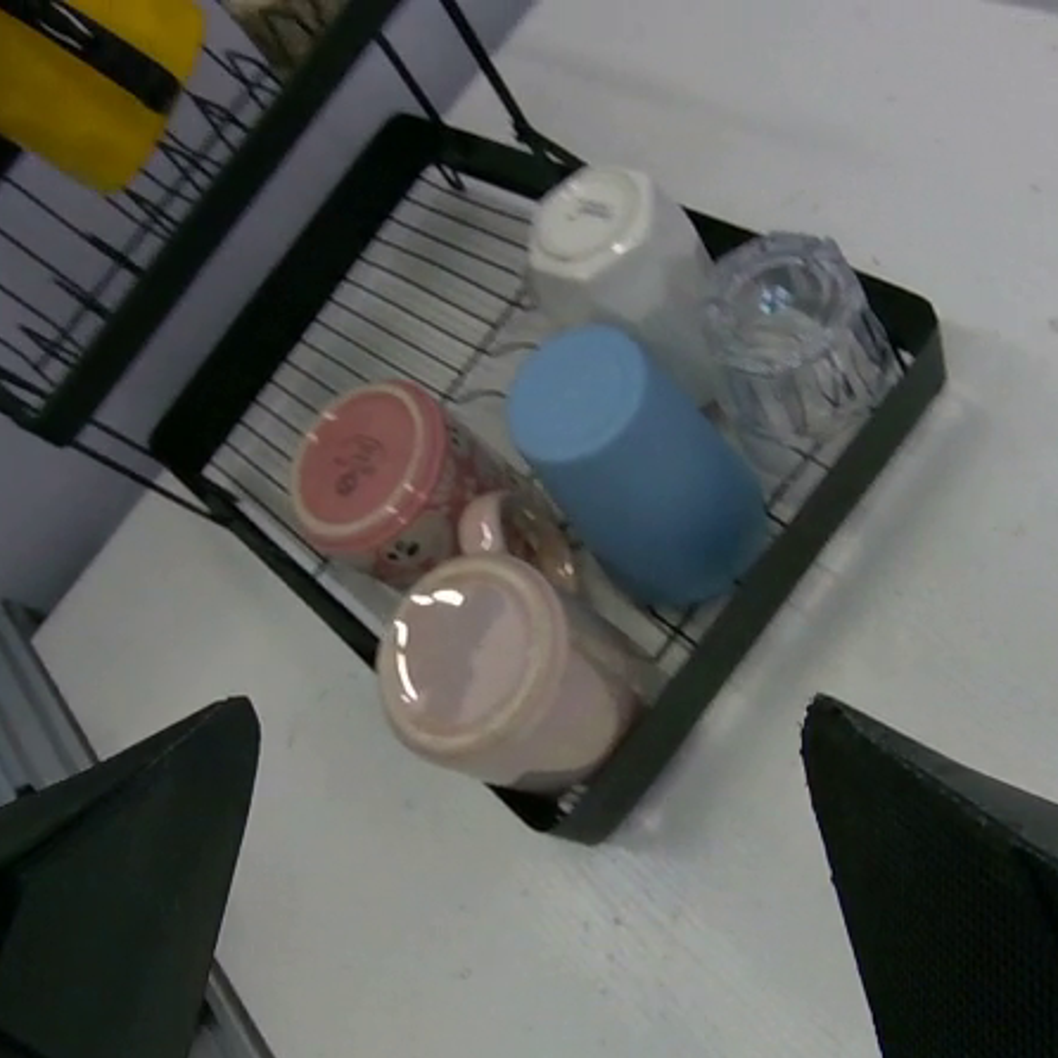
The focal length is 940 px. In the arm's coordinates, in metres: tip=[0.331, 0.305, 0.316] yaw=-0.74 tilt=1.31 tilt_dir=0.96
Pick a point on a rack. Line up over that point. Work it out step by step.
Rack: at (753, 629)
Where the gripper would land: (846, 873)
Error right in the image ≈ -0.021 m
Error up in the image ≈ 0.101 m
Image right, in the arm's axes = (cos(yaw), sin(yaw)) = (cos(-0.74), sin(-0.74)) = (0.738, -0.674)
Image up, in the arm's axes = (-sin(yaw), cos(yaw)) = (0.674, 0.738)
Move = error right · image right + error up · image up = -0.021 · (0.738, -0.674) + 0.101 · (0.674, 0.738) = (0.053, 0.089) m
New position = tip + move = (0.331, 0.305) + (0.053, 0.089) = (0.384, 0.394) m
Length of the move = √(0.053² + 0.089²) = 0.104 m
Already lined up (within 0.02 m)? 0.104 ≥ 0.02, so no
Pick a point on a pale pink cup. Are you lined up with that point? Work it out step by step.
Pale pink cup: at (487, 672)
Where the gripper would land: (846, 873)
Error right in the image ≈ -0.096 m
Error up in the image ≈ 0.062 m
Image right, in the arm's axes = (cos(yaw), sin(yaw)) = (cos(-0.74), sin(-0.74)) = (0.738, -0.674)
Image up, in the arm's axes = (-sin(yaw), cos(yaw)) = (0.674, 0.738)
Move = error right · image right + error up · image up = -0.096 · (0.738, -0.674) + 0.062 · (0.674, 0.738) = (-0.029, 0.110) m
New position = tip + move = (0.331, 0.305) + (-0.029, 0.110) = (0.302, 0.415) m
Length of the move = √((-0.029)² + 0.110²) = 0.114 m
Lined up (within 0.02 m)? 0.114 ≥ 0.02, so no
